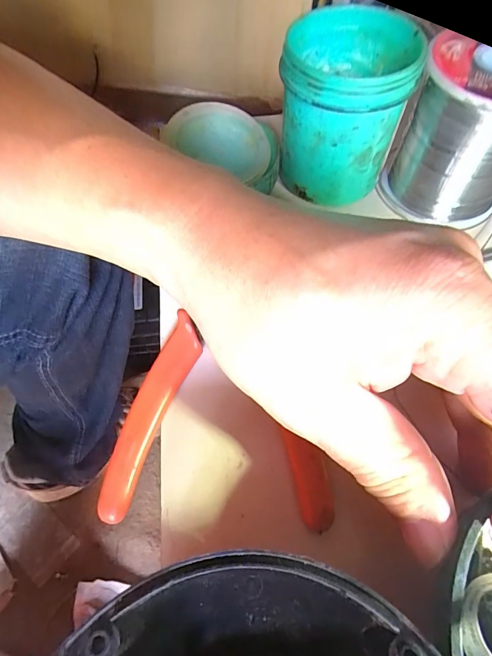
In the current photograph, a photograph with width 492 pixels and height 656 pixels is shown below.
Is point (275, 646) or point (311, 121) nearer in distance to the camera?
point (275, 646)

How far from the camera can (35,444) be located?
1.379ft

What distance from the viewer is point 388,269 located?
0.284ft

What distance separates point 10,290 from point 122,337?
0.479ft

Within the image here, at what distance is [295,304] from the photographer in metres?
0.09

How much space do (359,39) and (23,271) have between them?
22.0 cm

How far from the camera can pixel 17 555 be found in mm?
529

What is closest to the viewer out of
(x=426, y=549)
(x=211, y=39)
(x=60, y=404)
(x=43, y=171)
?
(x=426, y=549)

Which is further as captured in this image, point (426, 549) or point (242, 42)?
point (242, 42)

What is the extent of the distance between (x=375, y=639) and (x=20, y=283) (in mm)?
243

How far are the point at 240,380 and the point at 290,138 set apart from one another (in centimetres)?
13.5

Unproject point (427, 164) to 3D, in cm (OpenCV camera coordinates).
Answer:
(9.1, -8.1, 18.6)

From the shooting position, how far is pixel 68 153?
0.433 ft

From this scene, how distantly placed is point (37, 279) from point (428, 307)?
0.757 feet

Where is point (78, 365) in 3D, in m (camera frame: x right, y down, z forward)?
(-0.143, 0.032, 0.322)

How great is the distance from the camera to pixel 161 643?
0.11 m

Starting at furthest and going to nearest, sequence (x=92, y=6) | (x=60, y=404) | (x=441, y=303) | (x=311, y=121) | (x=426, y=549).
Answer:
(x=92, y=6)
(x=60, y=404)
(x=311, y=121)
(x=426, y=549)
(x=441, y=303)

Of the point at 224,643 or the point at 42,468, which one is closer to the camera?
the point at 224,643

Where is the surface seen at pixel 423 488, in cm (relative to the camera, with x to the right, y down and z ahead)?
(5.0, 4.5, 10.3)

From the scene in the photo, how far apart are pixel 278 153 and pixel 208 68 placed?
0.40 metres

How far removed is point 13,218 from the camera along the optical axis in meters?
0.15

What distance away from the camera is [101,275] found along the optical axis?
0.27 m

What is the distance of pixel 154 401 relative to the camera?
0.15 metres
